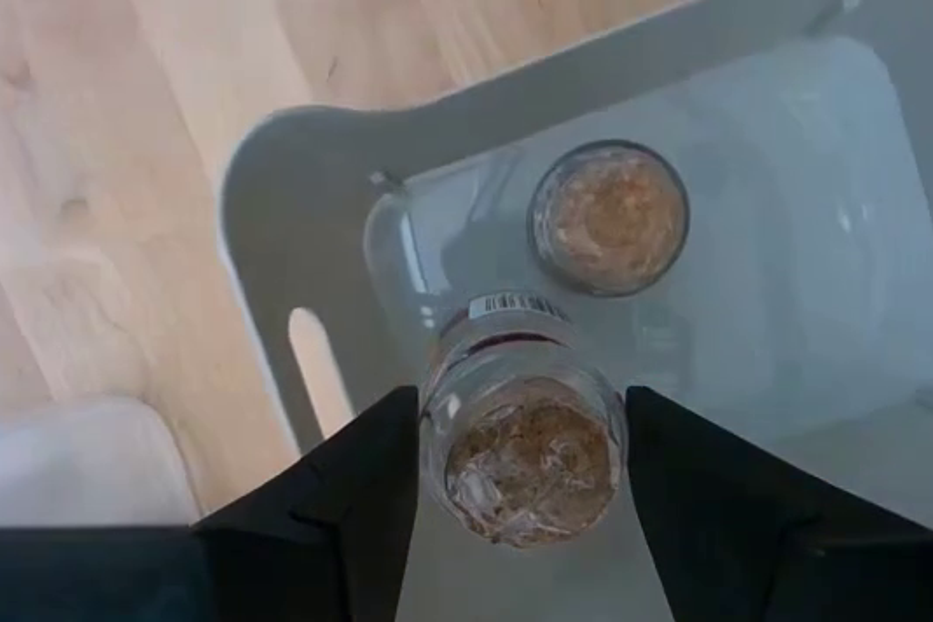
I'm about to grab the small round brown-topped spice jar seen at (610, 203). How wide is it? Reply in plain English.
0.038 m
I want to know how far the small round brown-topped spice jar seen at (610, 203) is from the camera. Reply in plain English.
0.133 m or so.
